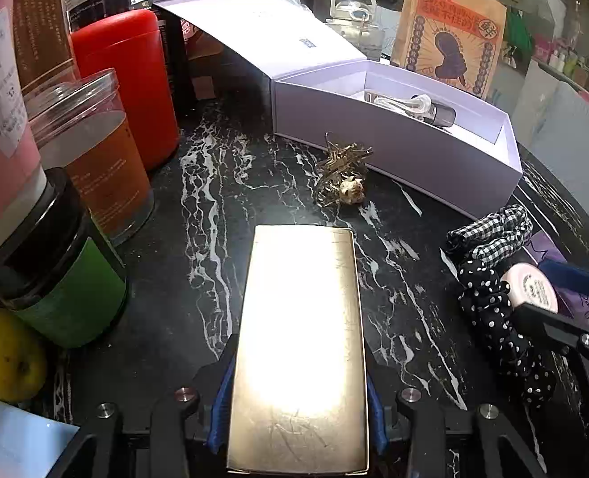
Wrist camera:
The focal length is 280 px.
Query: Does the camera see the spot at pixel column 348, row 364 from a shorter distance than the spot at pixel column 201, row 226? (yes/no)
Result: yes
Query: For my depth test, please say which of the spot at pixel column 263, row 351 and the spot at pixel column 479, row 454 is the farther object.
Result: spot at pixel column 263, row 351
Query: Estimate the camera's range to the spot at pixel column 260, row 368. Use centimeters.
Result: 8.5
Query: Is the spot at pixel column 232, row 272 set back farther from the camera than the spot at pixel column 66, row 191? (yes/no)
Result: yes
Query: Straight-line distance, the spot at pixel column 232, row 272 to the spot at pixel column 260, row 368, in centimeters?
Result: 7.4
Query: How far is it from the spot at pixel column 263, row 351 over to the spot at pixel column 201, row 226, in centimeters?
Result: 11.1
